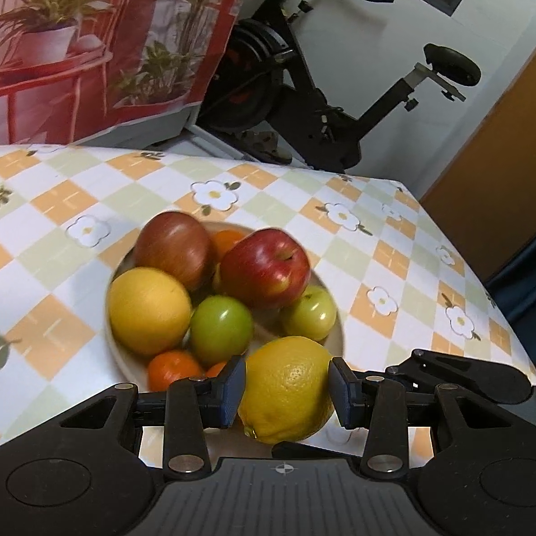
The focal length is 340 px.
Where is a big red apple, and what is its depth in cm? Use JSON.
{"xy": [265, 269], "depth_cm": 22.9}
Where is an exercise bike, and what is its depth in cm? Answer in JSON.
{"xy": [248, 92], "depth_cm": 115.7}
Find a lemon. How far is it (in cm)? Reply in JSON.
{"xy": [286, 400], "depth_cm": 14.5}
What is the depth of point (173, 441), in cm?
6.9
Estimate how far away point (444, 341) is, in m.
0.379
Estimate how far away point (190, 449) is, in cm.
6.7
